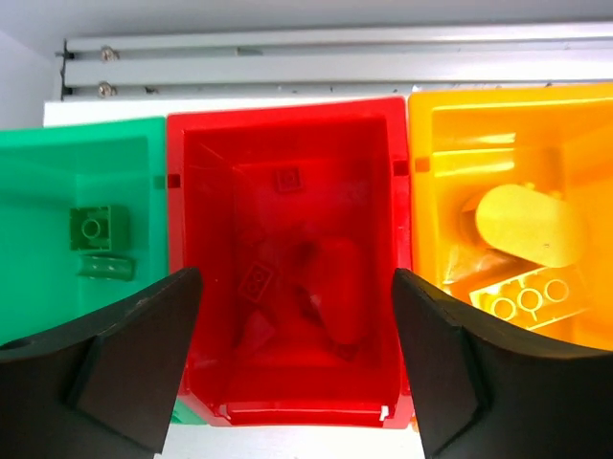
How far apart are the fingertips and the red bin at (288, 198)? 4.5 inches
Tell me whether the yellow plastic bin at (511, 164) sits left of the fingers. nope
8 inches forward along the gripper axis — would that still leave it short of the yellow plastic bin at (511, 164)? nope
